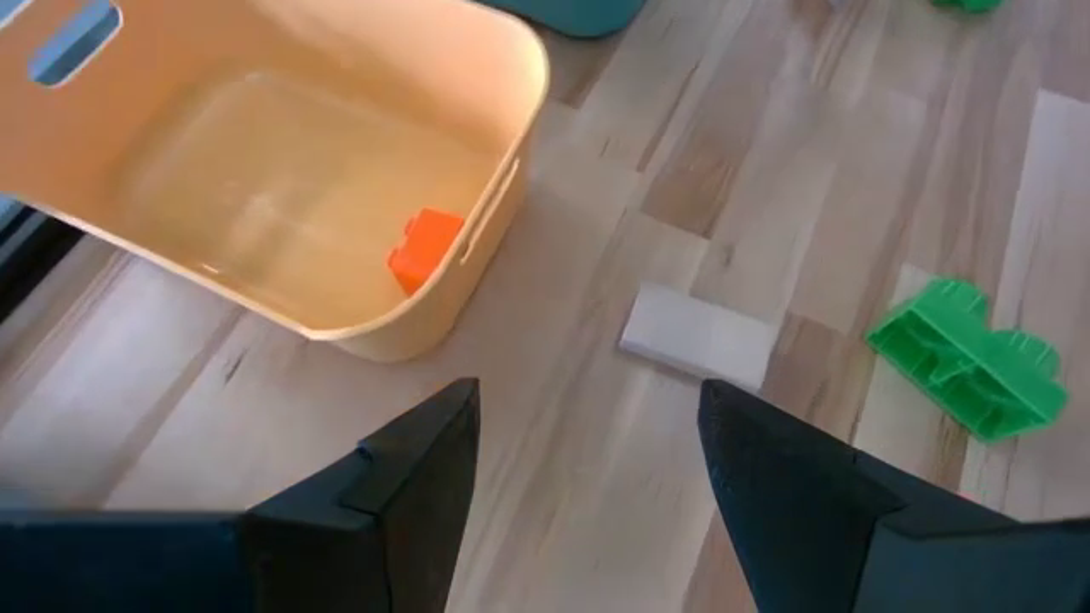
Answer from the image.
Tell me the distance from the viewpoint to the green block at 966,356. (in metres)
0.215 meters

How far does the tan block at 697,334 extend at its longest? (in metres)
0.060 meters

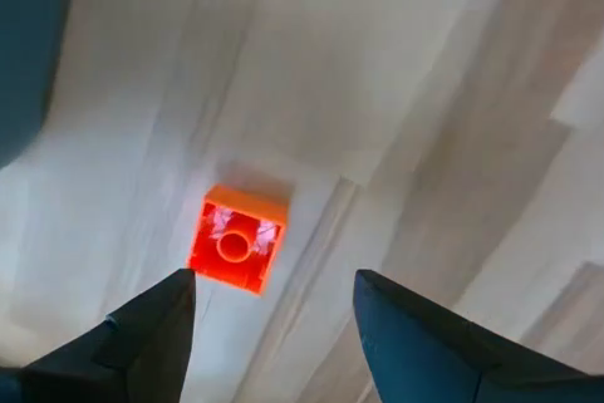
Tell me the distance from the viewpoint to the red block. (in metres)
0.157 meters

